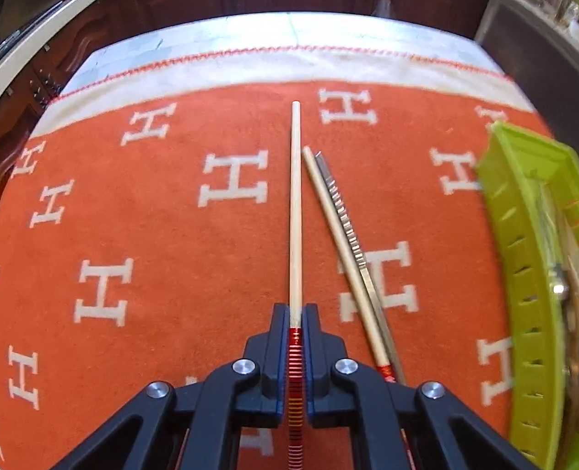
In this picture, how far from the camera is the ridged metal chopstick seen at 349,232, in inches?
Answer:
around 6.5 inches
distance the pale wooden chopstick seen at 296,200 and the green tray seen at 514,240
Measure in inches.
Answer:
around 5.8 inches
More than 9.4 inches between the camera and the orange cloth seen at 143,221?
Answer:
no
